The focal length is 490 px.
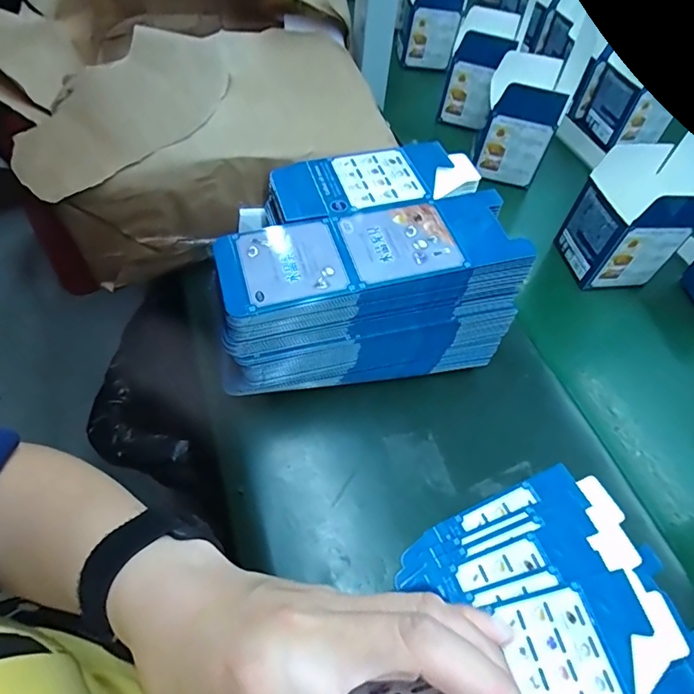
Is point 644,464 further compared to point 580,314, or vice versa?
point 580,314

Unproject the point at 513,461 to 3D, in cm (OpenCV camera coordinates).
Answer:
(14.1, 9.8, 41.6)

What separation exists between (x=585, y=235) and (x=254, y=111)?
37.0cm

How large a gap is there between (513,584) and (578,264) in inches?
13.69

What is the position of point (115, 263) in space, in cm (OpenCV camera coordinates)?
(-22.3, -8.1, 47.2)

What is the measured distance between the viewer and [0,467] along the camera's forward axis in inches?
10.58

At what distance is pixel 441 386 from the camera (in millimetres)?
453

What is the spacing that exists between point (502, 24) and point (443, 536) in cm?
63.7

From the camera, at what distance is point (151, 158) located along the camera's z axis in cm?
42.2

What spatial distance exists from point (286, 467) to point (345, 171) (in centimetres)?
25.7

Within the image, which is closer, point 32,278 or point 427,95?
point 427,95

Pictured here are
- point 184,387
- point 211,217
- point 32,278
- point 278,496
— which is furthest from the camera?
point 32,278

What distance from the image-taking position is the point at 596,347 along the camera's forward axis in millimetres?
586

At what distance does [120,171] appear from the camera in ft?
1.349

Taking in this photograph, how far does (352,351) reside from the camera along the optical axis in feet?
1.309

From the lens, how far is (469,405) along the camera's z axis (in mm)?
447

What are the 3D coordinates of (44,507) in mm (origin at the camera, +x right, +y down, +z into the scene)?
(-156, 83, 253)

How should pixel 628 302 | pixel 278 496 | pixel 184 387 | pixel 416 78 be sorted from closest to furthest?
pixel 278 496 → pixel 628 302 → pixel 184 387 → pixel 416 78

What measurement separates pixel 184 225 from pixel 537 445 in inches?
14.77

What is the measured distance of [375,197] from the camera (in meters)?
0.409

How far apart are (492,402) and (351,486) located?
155 millimetres

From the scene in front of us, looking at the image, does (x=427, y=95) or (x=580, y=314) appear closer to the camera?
(x=580, y=314)

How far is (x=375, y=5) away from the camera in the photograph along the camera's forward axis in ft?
1.886
